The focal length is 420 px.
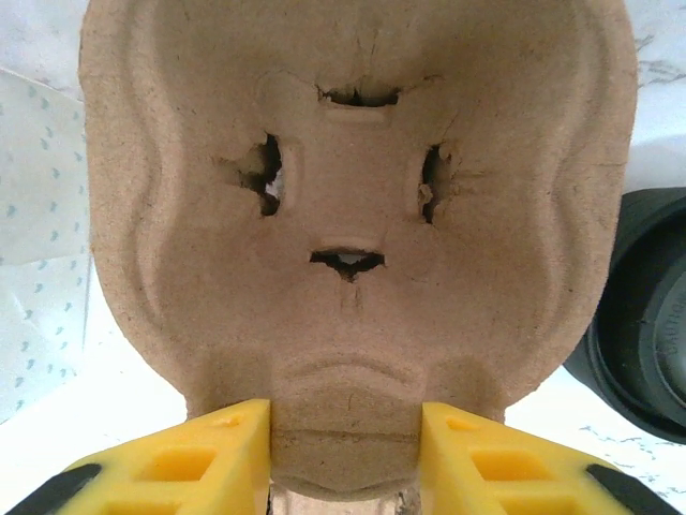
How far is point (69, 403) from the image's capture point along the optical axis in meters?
0.174

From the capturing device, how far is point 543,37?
0.281 ft

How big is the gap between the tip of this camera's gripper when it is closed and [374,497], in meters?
0.019

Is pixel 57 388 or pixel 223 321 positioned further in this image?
pixel 57 388

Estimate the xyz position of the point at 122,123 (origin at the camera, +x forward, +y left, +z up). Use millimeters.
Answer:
(81, 42, 26)

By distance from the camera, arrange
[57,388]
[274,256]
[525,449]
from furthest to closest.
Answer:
[57,388]
[274,256]
[525,449]

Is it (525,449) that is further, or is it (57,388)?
(57,388)

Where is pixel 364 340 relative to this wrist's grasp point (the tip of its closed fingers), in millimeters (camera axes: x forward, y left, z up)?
(2, -4, 18)

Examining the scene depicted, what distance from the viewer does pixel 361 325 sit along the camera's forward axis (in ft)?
0.325

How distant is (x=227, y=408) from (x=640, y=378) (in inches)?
5.00

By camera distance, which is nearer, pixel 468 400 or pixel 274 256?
pixel 468 400

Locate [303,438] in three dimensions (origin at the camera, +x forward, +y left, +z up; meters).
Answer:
(0.091, 0.009, -0.038)

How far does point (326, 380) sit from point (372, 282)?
3.3cm

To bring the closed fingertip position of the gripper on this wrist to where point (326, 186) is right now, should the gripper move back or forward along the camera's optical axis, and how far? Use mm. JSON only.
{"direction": "forward", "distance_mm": 28}

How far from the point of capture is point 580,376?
155 mm

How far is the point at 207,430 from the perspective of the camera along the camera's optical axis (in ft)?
0.247

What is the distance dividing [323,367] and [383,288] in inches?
1.22

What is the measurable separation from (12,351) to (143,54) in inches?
4.28

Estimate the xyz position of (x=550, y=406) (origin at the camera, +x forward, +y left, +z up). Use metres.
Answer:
(0.178, -0.088, -0.061)

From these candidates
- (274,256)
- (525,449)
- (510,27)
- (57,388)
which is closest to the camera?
(525,449)

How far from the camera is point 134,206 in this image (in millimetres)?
83

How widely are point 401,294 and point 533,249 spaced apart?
0.116 feet

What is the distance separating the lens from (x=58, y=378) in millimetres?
160

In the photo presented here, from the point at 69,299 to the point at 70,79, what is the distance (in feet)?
0.271

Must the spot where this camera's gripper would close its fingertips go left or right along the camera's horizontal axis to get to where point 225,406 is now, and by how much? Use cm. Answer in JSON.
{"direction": "left", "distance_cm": 2.6}

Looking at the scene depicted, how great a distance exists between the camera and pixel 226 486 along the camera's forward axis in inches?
2.41

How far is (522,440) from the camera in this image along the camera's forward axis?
0.072 m
